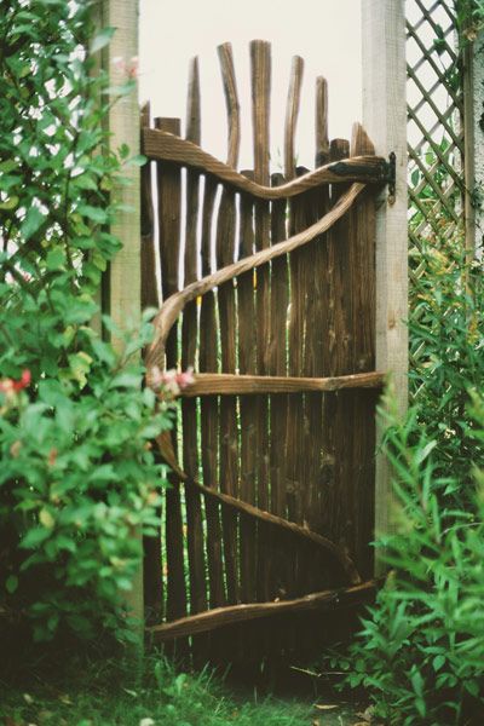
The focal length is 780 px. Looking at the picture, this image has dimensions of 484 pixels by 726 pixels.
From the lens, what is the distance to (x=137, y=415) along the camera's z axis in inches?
81.1

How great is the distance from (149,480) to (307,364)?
3.87ft

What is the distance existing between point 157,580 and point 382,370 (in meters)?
1.26

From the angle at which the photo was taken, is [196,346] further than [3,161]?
Yes

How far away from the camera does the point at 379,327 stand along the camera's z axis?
10.8ft

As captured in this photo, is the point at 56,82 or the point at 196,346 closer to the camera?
the point at 56,82

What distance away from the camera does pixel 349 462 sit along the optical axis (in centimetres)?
326

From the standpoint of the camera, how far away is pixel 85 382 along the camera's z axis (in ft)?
7.77

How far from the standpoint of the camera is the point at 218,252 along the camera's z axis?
292cm

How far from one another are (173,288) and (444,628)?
1.46m

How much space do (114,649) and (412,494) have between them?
1304 mm

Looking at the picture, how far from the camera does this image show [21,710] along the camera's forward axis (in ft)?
7.04

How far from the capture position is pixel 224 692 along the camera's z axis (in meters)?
2.88

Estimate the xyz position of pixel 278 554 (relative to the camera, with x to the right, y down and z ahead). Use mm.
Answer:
(146, 758, 3084)

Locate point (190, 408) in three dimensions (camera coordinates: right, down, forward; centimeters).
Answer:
(-19, 17, 284)

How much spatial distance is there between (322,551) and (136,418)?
1.42 m

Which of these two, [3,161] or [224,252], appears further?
[224,252]

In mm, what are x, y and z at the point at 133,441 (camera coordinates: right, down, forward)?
(-293, 211, 2109)

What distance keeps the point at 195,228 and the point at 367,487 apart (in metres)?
1.32

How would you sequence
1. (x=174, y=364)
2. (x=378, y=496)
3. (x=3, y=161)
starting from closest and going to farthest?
(x=3, y=161) < (x=174, y=364) < (x=378, y=496)

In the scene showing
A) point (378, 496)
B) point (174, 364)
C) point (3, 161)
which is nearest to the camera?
point (3, 161)

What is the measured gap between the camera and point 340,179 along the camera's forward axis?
3158 mm

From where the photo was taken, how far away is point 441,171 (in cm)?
377
